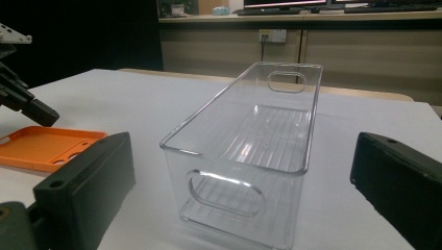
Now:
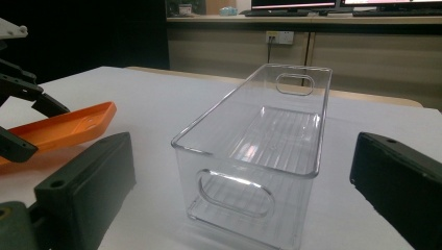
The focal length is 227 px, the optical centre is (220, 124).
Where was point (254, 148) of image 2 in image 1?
[248, 147]
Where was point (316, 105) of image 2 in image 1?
[308, 102]
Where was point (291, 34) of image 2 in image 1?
[284, 32]
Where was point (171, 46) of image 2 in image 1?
[164, 47]
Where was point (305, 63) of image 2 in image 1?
[299, 60]
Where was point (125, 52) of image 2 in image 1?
[118, 54]
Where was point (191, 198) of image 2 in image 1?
[183, 199]
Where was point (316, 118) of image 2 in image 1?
[308, 115]
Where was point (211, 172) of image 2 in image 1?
[200, 172]
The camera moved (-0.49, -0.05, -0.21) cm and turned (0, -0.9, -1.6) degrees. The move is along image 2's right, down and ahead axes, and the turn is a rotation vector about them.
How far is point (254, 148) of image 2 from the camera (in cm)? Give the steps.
In image 1: (248, 147)
Lens distortion: small
With the camera's turn undone = (248, 147) rotated by (0, 0.9, 1.6) degrees = (251, 148)
Disparity in x = 251 - 254 = -3 px, too small to triangulate
Depth by eye ~ 27.9 cm
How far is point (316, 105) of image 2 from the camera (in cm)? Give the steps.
In image 1: (308, 102)
Lens distortion: small
With the camera's turn undone = (308, 102) rotated by (0, 0.9, 1.6) degrees = (313, 104)
Disparity in x = 313 - 316 = -3 px, too small to triangulate
Depth by eye ~ 34.9 cm
